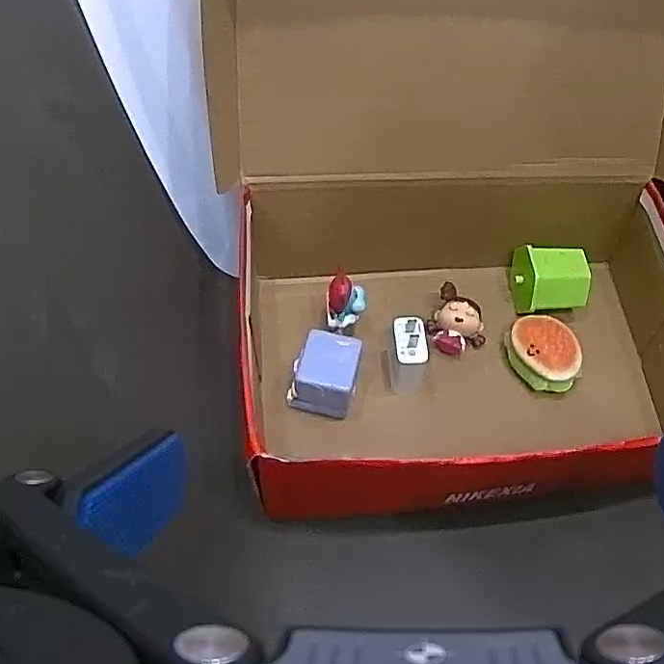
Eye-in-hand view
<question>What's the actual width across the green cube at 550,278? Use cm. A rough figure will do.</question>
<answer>6 centimeters</answer>
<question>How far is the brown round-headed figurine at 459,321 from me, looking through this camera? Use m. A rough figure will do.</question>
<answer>0.51 meters</answer>
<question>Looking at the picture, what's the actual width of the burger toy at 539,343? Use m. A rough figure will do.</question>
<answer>0.05 meters</answer>
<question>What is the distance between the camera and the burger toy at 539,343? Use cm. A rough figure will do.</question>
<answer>50 centimeters</answer>
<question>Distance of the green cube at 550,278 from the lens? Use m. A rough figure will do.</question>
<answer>0.51 meters</answer>
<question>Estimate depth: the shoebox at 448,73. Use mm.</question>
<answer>462 millimeters</answer>
